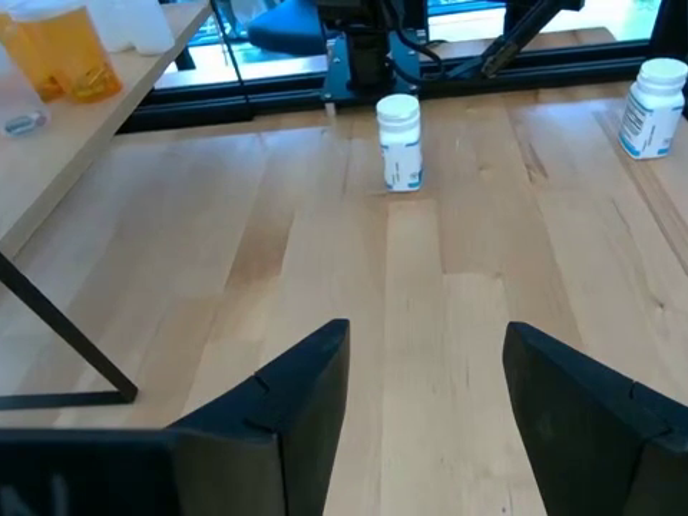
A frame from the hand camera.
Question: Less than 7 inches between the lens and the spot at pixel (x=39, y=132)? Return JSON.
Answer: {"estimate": false}

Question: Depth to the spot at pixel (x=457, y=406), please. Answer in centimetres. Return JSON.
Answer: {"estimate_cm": 29.8}

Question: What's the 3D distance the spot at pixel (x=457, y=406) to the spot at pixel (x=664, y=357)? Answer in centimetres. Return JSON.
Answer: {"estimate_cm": 14.5}

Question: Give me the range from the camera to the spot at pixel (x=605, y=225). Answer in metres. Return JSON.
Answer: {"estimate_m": 0.385}

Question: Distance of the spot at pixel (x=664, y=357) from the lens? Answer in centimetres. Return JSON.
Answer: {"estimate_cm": 29.2}

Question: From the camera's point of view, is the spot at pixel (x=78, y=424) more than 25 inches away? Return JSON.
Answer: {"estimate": false}

